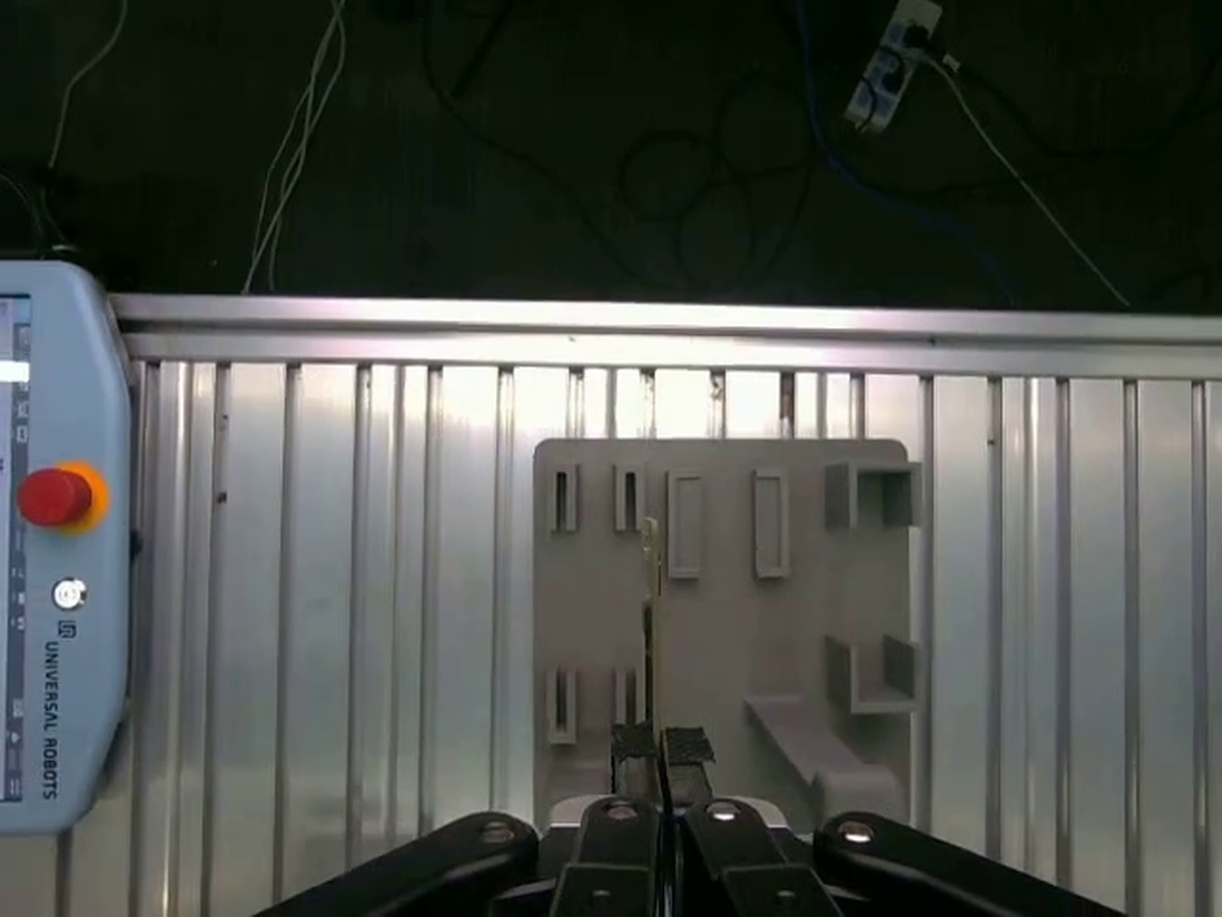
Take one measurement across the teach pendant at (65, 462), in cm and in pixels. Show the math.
True size ≈ 29.2 cm
Endpoints: (65, 264), (65, 830)
Apparent size = 830 - 264 = 566 px
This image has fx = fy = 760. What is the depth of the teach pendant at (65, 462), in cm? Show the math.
Depth = focal length * true size / apparent size = 760 * 29.2 / 566 = 39.2 cm
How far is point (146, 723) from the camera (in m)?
0.417
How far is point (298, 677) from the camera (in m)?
0.419
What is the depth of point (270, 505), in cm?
42.2
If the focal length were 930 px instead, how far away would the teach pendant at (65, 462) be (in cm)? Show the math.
Depth = focal length * true size / apparent size = 930 * 29.2 / 566 = 48.0 cm
